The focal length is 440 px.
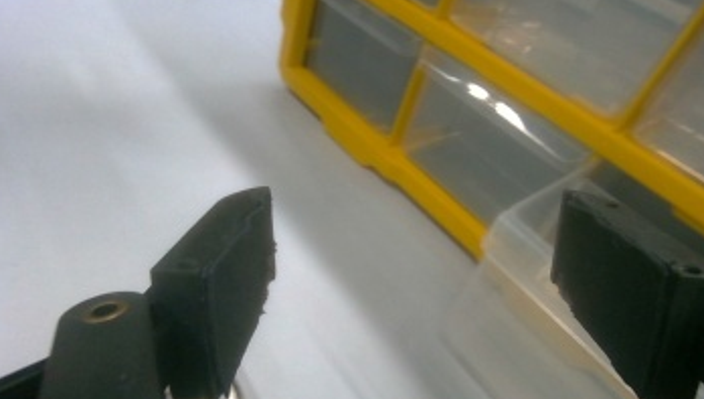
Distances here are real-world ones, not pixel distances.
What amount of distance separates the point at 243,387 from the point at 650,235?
173 millimetres

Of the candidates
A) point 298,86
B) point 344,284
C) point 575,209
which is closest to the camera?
point 575,209

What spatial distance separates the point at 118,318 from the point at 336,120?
0.286 metres

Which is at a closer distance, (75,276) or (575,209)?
(575,209)

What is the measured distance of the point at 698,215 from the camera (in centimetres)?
18.1

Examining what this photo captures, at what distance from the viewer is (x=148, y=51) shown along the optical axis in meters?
0.376

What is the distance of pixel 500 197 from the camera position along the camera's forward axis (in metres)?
0.267

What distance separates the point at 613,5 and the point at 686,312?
0.179 meters

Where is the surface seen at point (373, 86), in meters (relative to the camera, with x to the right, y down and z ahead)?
(0.016, -0.084, 0.322)

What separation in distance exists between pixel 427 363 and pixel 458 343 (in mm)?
24

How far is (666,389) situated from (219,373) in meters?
0.073

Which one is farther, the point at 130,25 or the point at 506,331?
the point at 130,25

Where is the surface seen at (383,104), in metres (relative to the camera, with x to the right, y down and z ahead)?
(0.023, -0.069, 0.317)

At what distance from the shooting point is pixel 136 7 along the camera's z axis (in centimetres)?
43.1

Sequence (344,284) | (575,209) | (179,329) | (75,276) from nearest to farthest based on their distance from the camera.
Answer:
1. (179,329)
2. (575,209)
3. (75,276)
4. (344,284)

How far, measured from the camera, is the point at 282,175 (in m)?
0.304

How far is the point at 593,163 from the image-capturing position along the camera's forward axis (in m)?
0.209

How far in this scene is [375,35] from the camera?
0.941ft

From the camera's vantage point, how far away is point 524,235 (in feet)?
0.500

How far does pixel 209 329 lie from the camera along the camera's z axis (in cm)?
7.0

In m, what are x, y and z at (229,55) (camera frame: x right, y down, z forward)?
(-0.112, -0.132, 0.406)

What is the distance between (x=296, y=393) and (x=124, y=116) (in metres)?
0.223

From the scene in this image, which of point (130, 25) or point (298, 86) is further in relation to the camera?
point (130, 25)
